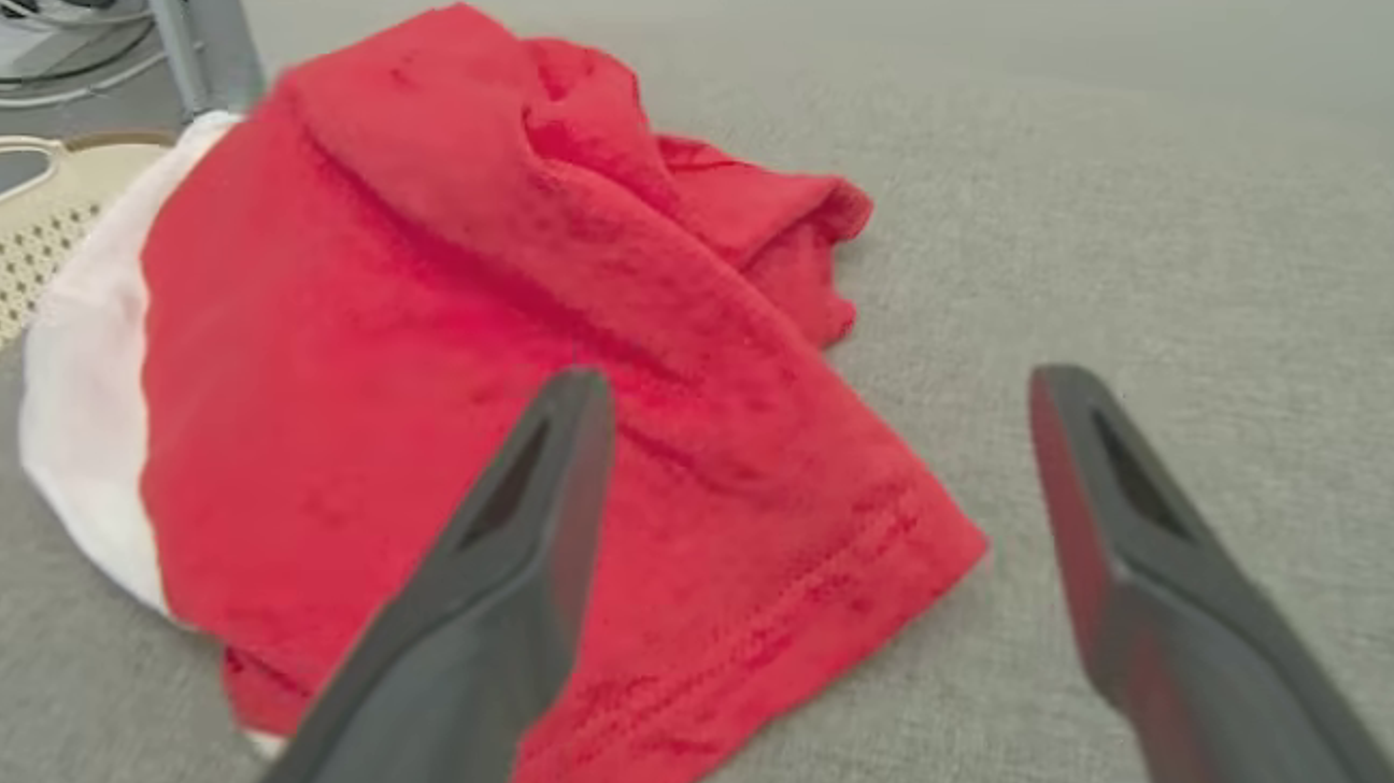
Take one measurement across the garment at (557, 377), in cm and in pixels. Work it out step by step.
True span ≈ 16.5 cm
Endpoints: (213, 636), (828, 176)
Span in pixels = √((828 − 213)² + (636 − 176)²) = 768 px
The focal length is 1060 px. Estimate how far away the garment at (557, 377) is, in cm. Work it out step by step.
Depth = focal length × true span ÷ span in pixels = 1060 × 16.5 ÷ 768 = 22.8 cm
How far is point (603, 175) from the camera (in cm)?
20.2
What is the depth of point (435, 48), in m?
0.266
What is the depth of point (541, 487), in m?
0.086
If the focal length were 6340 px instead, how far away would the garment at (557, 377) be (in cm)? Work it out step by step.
Depth = focal length × true span ÷ span in pixels = 6340 × 16.5 ÷ 768 = 136.2 cm
